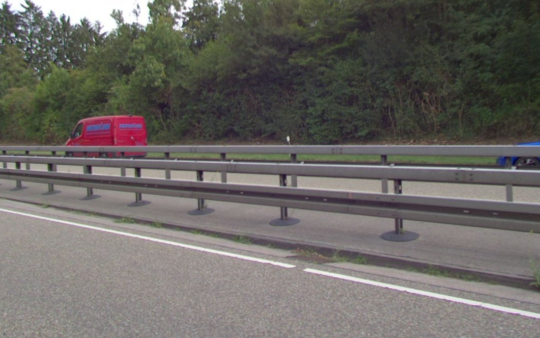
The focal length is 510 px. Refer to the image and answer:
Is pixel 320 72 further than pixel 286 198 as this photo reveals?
Yes

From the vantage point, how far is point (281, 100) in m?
29.5

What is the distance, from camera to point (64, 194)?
42.5ft

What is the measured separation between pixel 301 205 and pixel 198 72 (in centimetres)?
2928

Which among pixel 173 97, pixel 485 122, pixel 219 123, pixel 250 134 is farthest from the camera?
pixel 173 97

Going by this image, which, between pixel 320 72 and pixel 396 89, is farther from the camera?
pixel 320 72

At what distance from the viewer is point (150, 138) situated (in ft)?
74.7

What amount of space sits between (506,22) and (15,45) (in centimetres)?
6755

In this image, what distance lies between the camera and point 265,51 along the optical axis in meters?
28.7

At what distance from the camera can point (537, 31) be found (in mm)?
21894

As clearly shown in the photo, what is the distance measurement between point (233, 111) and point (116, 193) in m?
20.0

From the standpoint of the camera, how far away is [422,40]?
26415mm

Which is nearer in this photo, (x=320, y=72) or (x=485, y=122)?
(x=485, y=122)

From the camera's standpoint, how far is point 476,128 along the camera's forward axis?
23282 mm

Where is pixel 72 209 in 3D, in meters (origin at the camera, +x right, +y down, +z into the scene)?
(-4.27, 0.85, 10.93)

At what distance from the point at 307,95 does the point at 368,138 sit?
4.37 m

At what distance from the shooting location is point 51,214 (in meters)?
10.4

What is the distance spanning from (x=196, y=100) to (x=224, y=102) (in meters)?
3.50

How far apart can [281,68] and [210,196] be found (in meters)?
21.3

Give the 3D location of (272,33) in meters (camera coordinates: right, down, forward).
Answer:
(0.11, -7.74, 29.46)

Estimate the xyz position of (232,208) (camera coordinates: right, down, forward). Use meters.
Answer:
(-0.70, 0.72, 9.56)

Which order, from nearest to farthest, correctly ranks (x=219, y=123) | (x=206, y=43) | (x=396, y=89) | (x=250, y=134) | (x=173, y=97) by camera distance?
(x=396, y=89), (x=250, y=134), (x=219, y=123), (x=173, y=97), (x=206, y=43)

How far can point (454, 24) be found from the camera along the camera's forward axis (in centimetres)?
2437
